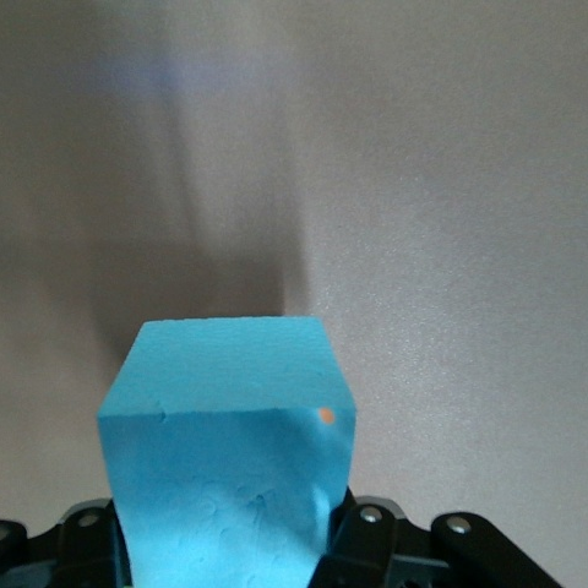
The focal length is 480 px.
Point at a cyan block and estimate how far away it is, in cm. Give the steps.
Position in the image: (227, 413)
Endpoints: (104, 452), (350, 452)
Apparent size = 350 - 104 = 246 px
Physical size ≈ 5.7 cm
Depth = focal length · physical size / apparent size = 480 · 5.7 / 246 = 11.1 cm
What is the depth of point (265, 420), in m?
0.107
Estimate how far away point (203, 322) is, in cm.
16.0
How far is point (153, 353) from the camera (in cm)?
13.5
